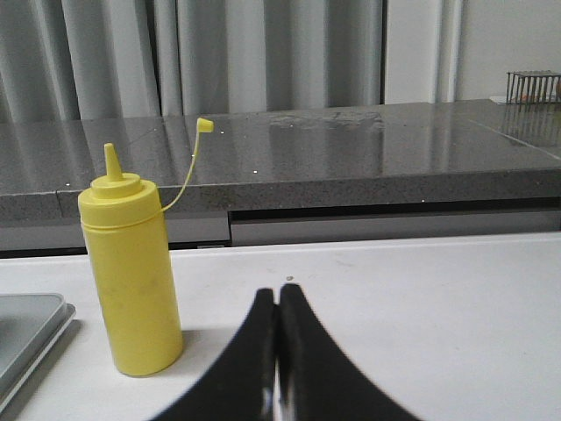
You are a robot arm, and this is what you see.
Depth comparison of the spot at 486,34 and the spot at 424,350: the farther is the spot at 486,34.
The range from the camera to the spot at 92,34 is 111.1 cm.
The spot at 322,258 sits 56.2 cm from the camera.
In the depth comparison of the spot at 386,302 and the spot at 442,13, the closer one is the spot at 386,302.
